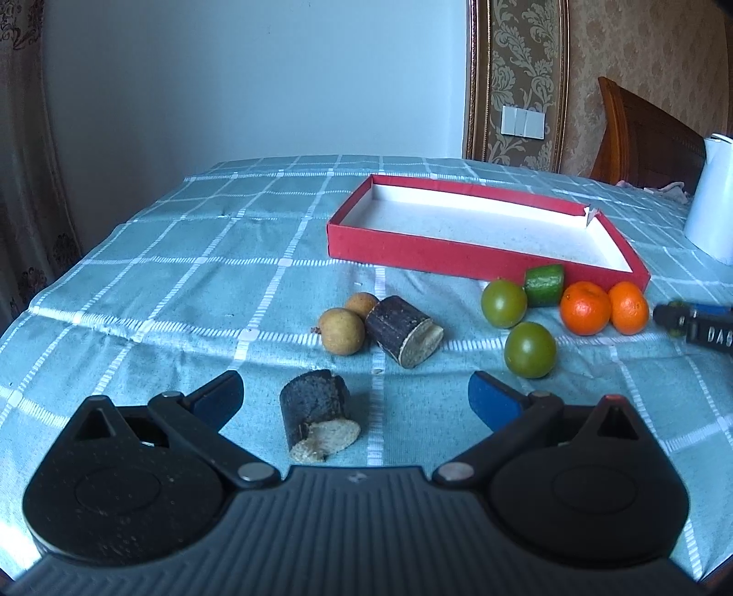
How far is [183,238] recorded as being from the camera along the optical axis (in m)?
0.368

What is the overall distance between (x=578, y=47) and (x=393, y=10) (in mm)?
715

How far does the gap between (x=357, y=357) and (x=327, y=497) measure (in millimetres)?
160

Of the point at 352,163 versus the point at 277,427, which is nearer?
the point at 277,427

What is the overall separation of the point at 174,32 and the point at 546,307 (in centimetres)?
102.9

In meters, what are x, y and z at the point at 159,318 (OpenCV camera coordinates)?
(-0.159, 0.023, 0.241)

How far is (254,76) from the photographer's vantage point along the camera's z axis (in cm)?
75.1

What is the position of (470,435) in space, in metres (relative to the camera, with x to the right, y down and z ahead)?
(0.060, 0.077, 0.164)

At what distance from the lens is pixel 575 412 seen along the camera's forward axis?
0.082 meters

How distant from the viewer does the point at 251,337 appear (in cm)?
22.6

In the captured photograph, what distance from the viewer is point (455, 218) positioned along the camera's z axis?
397 millimetres

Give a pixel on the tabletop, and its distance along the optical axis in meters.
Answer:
[183, 275], 0.297 meters

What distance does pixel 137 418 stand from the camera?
0.079 metres

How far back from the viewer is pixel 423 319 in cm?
19.3

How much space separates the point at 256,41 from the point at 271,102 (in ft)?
0.604

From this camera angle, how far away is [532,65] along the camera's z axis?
78.5 centimetres

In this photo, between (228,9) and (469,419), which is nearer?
(469,419)

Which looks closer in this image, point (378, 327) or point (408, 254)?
point (378, 327)
